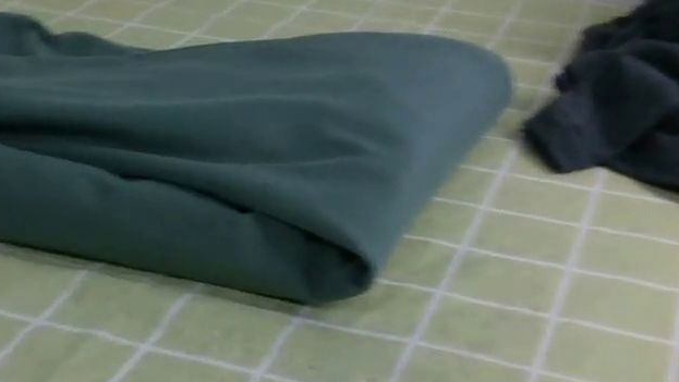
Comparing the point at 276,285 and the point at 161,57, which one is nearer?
the point at 276,285

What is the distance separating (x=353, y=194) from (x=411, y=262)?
0.178 ft

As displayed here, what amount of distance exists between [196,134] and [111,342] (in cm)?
9.5

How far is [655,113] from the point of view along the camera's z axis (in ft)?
1.554

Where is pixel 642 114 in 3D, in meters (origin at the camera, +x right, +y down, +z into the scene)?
(0.142, -0.035, 0.477)

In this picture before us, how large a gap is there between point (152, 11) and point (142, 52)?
6.34 inches

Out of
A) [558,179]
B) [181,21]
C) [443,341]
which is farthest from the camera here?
[181,21]

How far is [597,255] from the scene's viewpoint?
1.373ft

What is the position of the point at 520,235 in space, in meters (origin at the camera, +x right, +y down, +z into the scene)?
(0.078, 0.020, 0.432)

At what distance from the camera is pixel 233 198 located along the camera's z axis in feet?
1.226

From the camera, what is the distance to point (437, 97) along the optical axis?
1.474 feet

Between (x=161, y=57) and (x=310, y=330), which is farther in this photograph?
(x=161, y=57)

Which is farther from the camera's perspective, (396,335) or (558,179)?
(558,179)

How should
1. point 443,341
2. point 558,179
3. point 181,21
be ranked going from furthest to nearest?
point 181,21 → point 558,179 → point 443,341

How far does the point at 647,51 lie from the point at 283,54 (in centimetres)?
17.9

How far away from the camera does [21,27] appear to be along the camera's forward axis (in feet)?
1.977

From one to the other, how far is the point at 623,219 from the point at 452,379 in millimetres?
142

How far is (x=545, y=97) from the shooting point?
569 millimetres

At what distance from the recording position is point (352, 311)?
379 mm

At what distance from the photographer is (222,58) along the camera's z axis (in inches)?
20.45

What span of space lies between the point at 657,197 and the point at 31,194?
0.279 metres

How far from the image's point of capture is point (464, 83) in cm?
47.7

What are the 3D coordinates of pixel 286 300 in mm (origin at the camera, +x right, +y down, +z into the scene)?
(-21, 43, 383)
